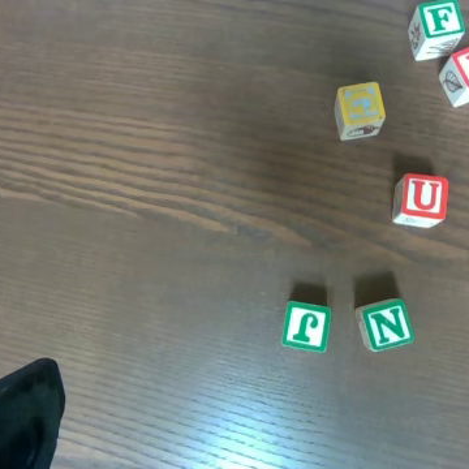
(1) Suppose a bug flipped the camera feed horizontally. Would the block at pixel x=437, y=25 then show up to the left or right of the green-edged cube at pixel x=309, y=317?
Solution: left
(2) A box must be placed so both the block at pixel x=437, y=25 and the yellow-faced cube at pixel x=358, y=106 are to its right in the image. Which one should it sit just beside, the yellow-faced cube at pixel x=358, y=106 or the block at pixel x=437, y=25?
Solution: the yellow-faced cube
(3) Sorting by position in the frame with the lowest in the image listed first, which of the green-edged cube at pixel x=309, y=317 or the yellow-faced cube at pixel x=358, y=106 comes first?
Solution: the green-edged cube
